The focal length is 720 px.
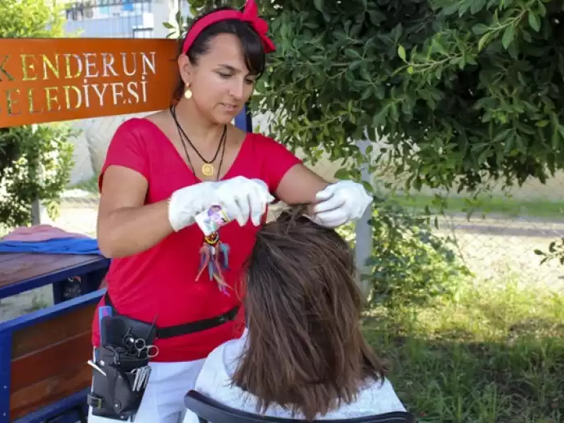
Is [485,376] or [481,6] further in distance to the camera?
[485,376]

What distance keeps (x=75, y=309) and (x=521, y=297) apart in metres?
2.76

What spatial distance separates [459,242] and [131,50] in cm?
373

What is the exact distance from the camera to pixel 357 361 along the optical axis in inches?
56.1

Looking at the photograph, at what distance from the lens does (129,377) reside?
1.67m

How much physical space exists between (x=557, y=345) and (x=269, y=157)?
2309 millimetres

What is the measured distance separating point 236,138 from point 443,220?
13.8 feet

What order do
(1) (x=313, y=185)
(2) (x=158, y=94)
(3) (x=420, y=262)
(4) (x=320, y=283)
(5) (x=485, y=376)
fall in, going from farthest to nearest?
1. (3) (x=420, y=262)
2. (5) (x=485, y=376)
3. (2) (x=158, y=94)
4. (1) (x=313, y=185)
5. (4) (x=320, y=283)

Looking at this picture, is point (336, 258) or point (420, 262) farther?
point (420, 262)

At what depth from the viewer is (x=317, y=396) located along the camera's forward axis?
1.35m

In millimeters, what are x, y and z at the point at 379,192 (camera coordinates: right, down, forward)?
(586, -116, 4330)

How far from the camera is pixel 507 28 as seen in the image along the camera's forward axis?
57.9 inches

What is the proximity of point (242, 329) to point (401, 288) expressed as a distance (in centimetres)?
264

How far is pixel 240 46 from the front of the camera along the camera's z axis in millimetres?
1689

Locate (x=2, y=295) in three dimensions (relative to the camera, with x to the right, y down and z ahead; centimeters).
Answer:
(-98, 29, 252)

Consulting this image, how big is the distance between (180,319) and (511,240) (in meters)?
4.41

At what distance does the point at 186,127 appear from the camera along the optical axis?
176cm

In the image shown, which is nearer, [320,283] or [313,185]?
[320,283]

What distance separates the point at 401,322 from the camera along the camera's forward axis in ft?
13.4

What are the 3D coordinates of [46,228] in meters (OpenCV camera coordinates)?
(-1.07, 0.08, 3.28)

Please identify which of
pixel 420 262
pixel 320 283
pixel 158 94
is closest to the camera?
pixel 320 283

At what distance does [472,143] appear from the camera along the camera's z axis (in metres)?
1.91

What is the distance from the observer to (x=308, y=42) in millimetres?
1932
